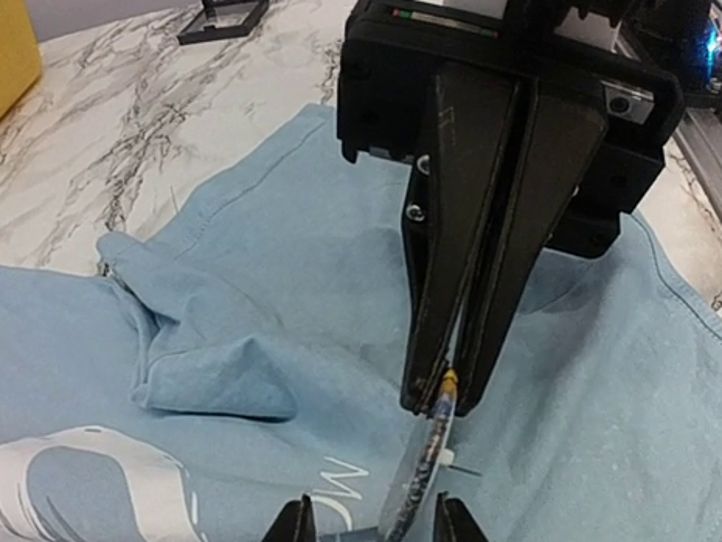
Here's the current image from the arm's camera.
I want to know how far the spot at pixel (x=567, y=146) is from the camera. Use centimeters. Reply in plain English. About 11.9 centimetres.
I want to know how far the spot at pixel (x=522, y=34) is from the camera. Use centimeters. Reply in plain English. About 13.4 centimetres.
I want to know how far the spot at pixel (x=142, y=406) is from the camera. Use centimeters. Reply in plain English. About 18.8 centimetres.
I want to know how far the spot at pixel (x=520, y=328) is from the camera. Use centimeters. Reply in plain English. About 19.5 centimetres.
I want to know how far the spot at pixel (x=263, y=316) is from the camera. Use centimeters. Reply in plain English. About 20.9 centimetres.
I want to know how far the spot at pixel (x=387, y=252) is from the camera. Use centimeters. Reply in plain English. About 22.9 centimetres.
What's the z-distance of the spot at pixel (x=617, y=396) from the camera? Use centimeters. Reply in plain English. Close to 17.1 centimetres.
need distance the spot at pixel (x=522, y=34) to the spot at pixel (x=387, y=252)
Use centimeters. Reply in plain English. About 11.7 centimetres, straight-line.
